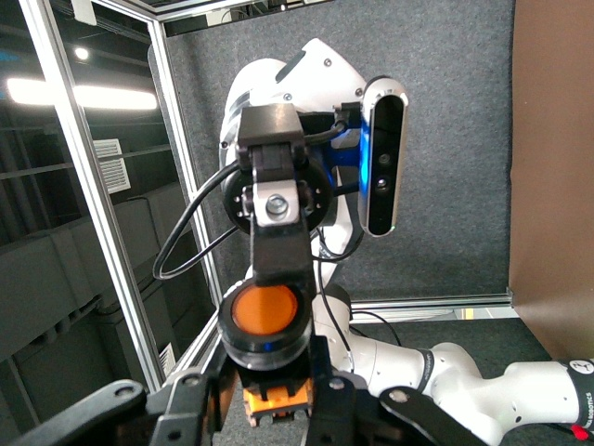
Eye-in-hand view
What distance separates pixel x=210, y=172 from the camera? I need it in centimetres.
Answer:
Roughly 151.6 cm
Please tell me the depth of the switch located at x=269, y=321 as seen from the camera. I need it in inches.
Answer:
Roughly 4.8 in
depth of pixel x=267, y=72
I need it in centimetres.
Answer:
Roughly 28.3 cm
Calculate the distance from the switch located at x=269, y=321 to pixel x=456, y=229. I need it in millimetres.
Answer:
Roughly 1398 mm
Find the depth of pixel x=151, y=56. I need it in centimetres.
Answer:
Roughly 132.6 cm
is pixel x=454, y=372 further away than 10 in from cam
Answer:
Yes
